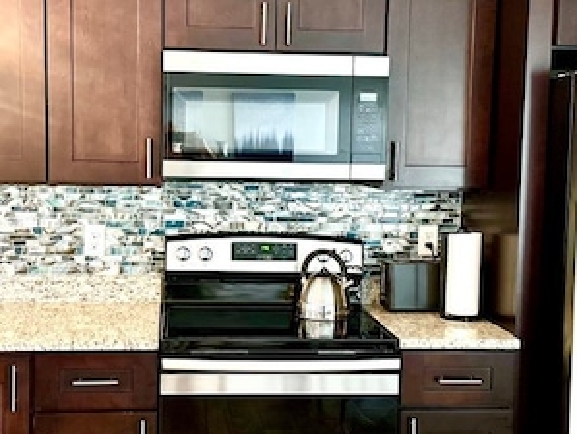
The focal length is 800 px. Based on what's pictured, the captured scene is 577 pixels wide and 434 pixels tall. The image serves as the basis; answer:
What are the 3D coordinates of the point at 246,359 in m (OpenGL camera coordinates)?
(-0.13, -0.42, -2.38)

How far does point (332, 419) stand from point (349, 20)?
130cm

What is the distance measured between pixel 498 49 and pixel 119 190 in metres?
1.42

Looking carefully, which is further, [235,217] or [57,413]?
[235,217]

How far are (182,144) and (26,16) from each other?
65 centimetres

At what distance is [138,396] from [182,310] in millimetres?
461

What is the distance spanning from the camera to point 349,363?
8.00 feet

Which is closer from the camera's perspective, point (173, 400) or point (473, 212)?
point (173, 400)

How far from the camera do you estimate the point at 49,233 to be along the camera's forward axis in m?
2.88

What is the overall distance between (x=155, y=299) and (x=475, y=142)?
4.13 feet

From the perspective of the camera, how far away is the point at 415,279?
2.88 metres

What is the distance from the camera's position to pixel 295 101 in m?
2.66

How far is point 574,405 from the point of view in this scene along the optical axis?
94.8 inches

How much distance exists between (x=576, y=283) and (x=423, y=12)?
103cm

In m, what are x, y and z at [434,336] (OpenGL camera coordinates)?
(0.46, -0.38, -2.57)

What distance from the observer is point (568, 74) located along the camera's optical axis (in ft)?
7.93

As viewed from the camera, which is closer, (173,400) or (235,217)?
(173,400)

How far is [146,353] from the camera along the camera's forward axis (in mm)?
2373

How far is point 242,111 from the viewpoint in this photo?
104 inches

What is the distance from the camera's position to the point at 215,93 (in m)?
2.61
